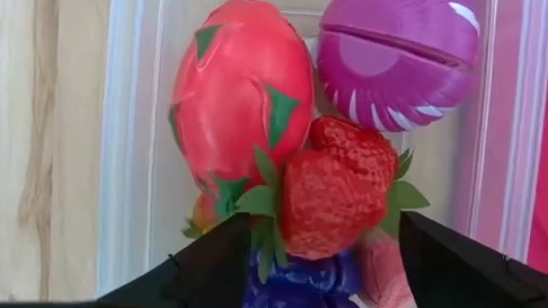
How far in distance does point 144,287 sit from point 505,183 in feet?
0.493

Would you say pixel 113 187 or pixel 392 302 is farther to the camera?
pixel 113 187

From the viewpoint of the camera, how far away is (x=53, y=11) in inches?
6.08

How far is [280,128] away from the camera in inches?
4.29

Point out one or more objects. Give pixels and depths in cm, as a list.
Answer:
- red dragon-fruit-like toy (237, 84): 10.6 cm
- purple-and-white striped ball (398, 43): 10.9 cm
- red toy strawberry (329, 194): 10.9 cm

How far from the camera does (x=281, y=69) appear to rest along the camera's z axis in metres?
0.109

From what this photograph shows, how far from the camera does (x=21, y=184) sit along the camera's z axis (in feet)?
0.516

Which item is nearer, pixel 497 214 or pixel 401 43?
pixel 401 43

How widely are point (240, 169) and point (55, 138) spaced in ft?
0.314

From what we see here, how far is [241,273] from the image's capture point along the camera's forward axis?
90mm

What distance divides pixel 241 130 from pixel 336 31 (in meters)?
0.047

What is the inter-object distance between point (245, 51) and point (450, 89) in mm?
63

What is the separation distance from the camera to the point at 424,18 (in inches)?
4.14

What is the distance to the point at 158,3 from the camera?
0.154 metres

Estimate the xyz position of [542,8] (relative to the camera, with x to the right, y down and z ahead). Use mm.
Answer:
(112, -60, 147)

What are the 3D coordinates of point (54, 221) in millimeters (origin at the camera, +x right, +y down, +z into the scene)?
(-94, 29, 158)

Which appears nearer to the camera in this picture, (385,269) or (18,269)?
(385,269)

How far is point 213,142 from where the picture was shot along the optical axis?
10.7 cm
